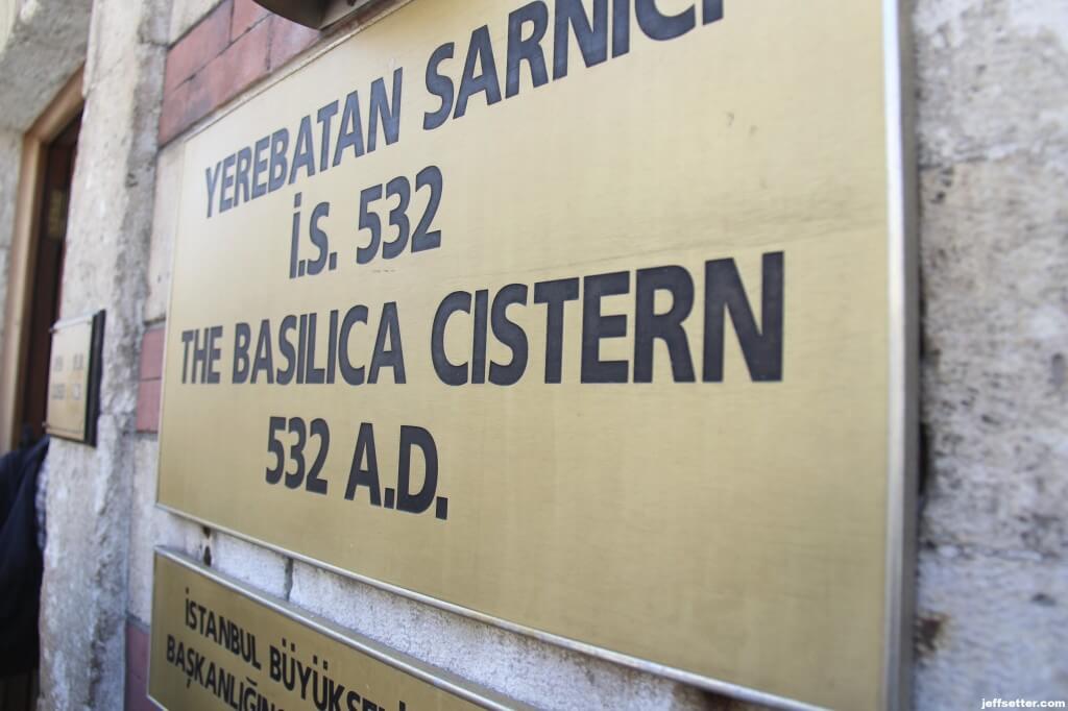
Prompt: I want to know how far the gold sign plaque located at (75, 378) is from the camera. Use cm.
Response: 221.6 centimetres

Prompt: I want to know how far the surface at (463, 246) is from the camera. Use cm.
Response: 132.1 centimetres

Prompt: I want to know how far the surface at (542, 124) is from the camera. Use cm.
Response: 124.4 centimetres

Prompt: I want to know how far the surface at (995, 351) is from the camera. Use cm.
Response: 98.5 centimetres

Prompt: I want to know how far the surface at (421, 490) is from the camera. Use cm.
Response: 133.6 centimetres

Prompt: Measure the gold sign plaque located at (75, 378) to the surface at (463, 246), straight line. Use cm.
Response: 137.7 centimetres

